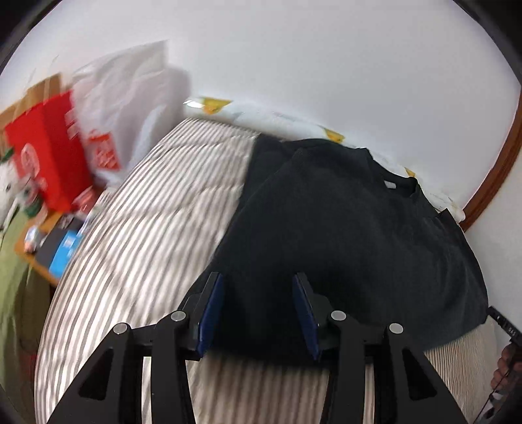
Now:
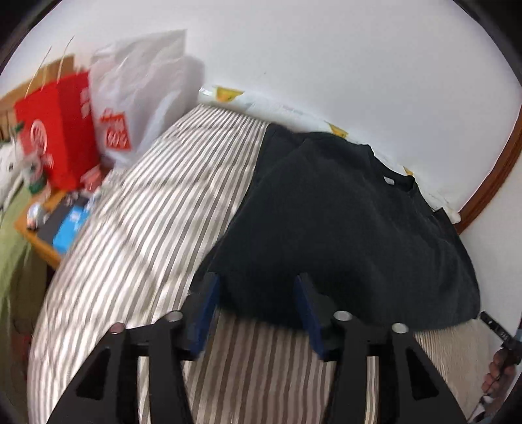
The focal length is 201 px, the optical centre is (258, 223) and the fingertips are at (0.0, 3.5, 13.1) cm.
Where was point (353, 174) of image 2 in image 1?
[350, 181]
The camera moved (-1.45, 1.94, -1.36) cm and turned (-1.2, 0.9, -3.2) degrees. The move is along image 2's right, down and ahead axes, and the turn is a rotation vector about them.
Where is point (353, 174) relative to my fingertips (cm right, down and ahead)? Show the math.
In image 1: (350, 181)
Lens distortion: too large to triangulate
Estimated depth ≈ 28.9 cm
Right of the camera ≈ 15.4 cm
Down from the camera ≈ -8.0 cm
From the fingertips = (right, down, depth) - fingertips = (15.4, -8.0, 28.9) - (0.0, 3.5, 13.1) = (15.4, -11.5, 15.8) cm
Between the fingers? no
